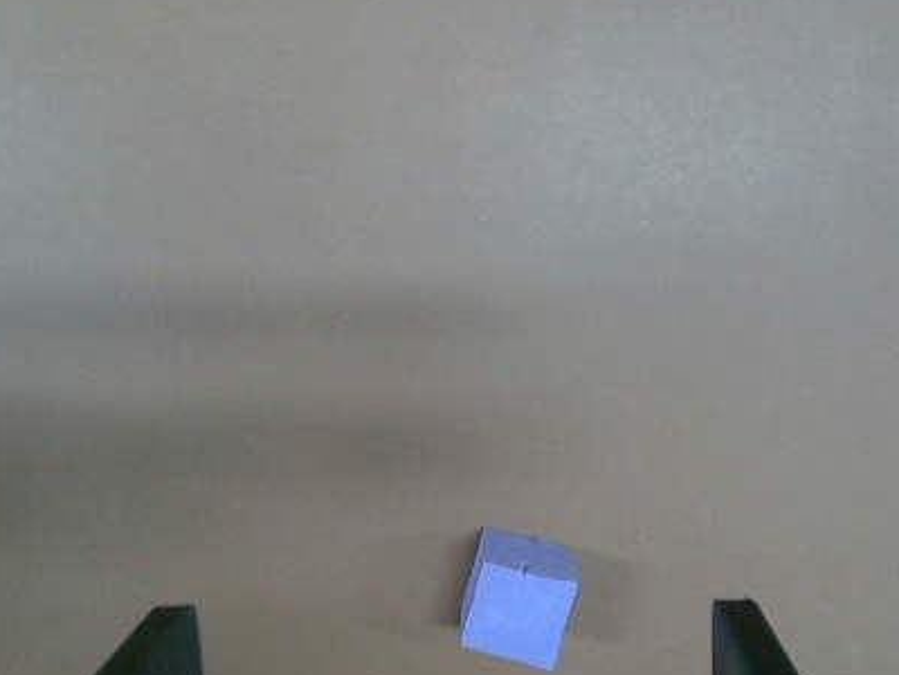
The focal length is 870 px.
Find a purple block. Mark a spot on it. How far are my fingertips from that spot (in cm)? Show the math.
Where the fingertips would meet: at (458, 613), depth: about 16.4 cm
Purple block: at (522, 586), depth: about 54.2 cm
Forward = object depth - fingertip depth = 54.2 - 16.4 = 37.8 cm
Right of the fingertips: about 1.5 cm
Down from the fingertips: about 12.1 cm
Total distance = sqrt(forward^2 + right^2 + down^2) = sqrt(37.8^2 + 1.5^2 + 12.1^2) = 39.7 cm
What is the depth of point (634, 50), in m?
0.563
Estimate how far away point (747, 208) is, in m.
0.574
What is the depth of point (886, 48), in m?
0.563
